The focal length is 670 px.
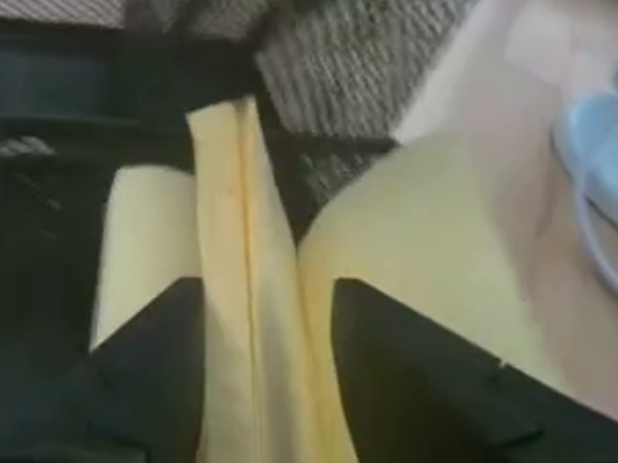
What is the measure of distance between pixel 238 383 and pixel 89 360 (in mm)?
29

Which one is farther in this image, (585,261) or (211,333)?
(585,261)

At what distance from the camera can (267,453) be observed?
9.4 cm

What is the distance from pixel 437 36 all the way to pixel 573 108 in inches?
7.61

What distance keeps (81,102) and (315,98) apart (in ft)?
0.296

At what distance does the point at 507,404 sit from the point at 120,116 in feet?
0.590

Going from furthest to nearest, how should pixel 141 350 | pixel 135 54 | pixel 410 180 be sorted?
pixel 135 54, pixel 410 180, pixel 141 350

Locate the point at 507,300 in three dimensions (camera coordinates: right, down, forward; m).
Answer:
(0.035, 0.012, 0.130)

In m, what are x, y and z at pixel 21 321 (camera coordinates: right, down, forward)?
(-0.070, 0.022, 0.156)

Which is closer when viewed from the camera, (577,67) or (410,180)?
(410,180)

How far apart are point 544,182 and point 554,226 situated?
0.082ft

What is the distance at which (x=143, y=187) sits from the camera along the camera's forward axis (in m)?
0.138

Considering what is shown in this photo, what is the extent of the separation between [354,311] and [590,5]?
1.391 feet

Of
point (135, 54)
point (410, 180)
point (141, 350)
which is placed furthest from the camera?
point (135, 54)

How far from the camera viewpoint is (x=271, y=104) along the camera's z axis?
0.180 meters

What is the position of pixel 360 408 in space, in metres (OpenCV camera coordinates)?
(0.007, 0.024, 0.096)

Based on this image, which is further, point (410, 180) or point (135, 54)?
point (135, 54)

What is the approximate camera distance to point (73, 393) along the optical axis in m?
0.066

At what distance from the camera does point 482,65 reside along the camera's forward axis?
1.151 feet

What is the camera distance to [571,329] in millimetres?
243

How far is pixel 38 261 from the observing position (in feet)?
0.548

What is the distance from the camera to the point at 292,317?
0.381ft

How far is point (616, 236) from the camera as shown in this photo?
290 mm
